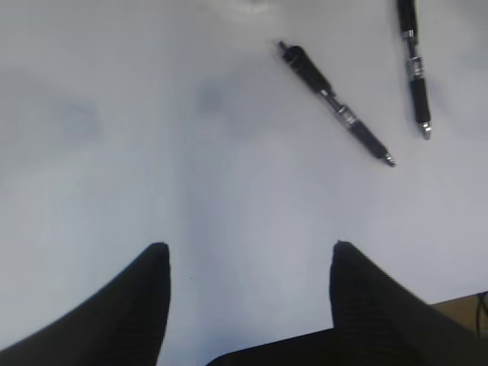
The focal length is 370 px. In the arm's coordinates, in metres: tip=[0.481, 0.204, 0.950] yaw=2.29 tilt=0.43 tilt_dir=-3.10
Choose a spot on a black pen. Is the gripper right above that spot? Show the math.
Black pen: pixel (293, 55)
Spot straight below the gripper: (186, 203)
Gap right in the image: about 0.084 m
Gap up in the image: about 0.117 m
Image right, in the arm's axes = (cos(yaw), sin(yaw)) = (cos(2.29), sin(2.29)) = (-0.659, 0.752)
Image up, in the arm's axes = (-sin(yaw), cos(yaw)) = (-0.752, -0.659)
Move = gap right * image right + gap up * image up = 0.084 * (-0.659, 0.752) + 0.117 * (-0.752, -0.659) = (-0.143, -0.014) m
Goal = tip + move = (0.481, 0.204) + (-0.143, -0.014) = (0.338, 0.190) m
Distance to move = sqrt((-0.143)^2 + (-0.014)^2) = 0.144 m
Lined up (within 0.02 m)? 0.144 >= 0.02, so no
